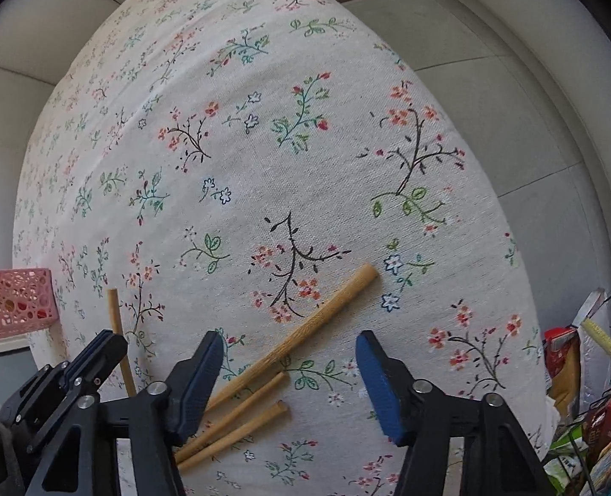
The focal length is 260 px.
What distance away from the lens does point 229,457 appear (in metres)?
0.141

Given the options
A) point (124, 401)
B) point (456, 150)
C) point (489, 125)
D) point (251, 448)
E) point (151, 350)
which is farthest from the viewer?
point (489, 125)

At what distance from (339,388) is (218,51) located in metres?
0.243

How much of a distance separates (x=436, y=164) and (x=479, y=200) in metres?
0.028

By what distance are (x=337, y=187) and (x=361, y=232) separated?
0.082ft

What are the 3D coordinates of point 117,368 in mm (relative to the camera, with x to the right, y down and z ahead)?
(-167, 104, 170)

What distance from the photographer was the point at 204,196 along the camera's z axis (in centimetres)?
14.8

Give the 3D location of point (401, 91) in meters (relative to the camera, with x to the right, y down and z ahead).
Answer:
(0.053, -0.086, 0.118)

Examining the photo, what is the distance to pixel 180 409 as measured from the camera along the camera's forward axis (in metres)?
0.063

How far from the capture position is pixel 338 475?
12.1cm

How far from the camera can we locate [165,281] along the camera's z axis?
0.154m

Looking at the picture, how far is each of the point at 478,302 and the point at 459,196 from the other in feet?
0.175

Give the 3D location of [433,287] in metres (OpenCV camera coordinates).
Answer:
(0.062, 0.018, 0.114)

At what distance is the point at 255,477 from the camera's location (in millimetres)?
136

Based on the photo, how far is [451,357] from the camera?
11.0cm

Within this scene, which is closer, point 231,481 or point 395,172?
point 395,172

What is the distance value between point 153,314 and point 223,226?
8.5cm

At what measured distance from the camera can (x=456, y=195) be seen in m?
0.112

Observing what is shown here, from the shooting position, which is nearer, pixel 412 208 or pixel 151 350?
pixel 412 208

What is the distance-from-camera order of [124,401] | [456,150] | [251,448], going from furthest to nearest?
[251,448]
[456,150]
[124,401]

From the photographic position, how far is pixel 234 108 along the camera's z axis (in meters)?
0.145

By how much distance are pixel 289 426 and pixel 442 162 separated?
0.170m

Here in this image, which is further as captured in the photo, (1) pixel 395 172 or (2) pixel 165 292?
(2) pixel 165 292
